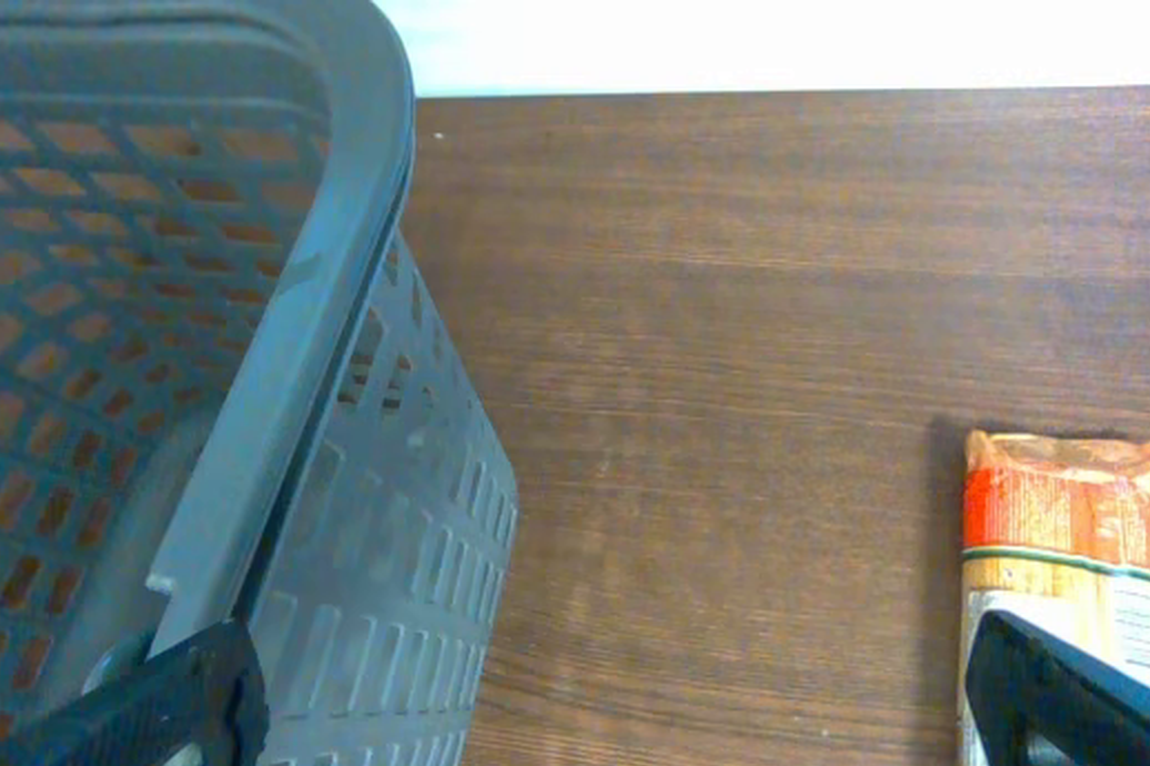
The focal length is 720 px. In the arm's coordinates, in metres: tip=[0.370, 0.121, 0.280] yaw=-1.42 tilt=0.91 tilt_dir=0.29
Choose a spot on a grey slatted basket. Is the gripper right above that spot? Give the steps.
Grey slatted basket: at (180, 154)
Where the gripper would land: (717, 718)
Gap right in the image ≈ -0.160 m
Gap up in the image ≈ 0.166 m
Image right, in the arm's axes = (cos(yaw), sin(yaw)) = (cos(-1.42), sin(-1.42)) = (0.150, -0.989)
Image up, in the arm's axes = (-sin(yaw), cos(yaw)) = (0.989, 0.150)
Move = gap right · image right + gap up · image up = -0.160 · (0.150, -0.989) + 0.166 · (0.989, 0.150) = (0.140, 0.183) m
Goal = tip + move = (0.370, 0.121) + (0.140, 0.183) = (0.510, 0.304) m
Distance to move = √(0.140² + 0.183²) = 0.230 m
Lined up (within 0.02 m)? 0.230 ≥ 0.02, so no
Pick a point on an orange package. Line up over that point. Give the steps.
Orange package: at (1068, 507)
Where the gripper would land: (717, 718)
Gap right in the image ≈ 0.171 m
Gap up in the image ≈ 0.090 m
Image right, in the arm's axes = (cos(yaw), sin(yaw)) = (cos(-1.42), sin(-1.42)) = (0.150, -0.989)
Image up, in the arm's axes = (-sin(yaw), cos(yaw)) = (0.989, 0.150)
Move = gap right · image right + gap up · image up = 0.171 · (0.150, -0.989) + 0.090 · (0.989, 0.150) = (0.115, -0.156) m
Goal = tip + move = (0.370, 0.121) + (0.115, -0.156) = (0.485, -0.035) m
Distance to move = √(0.115² + (-0.156)²) = 0.194 m
Lined up before moving (within 0.02 m)? 0.194 ≥ 0.02, so no
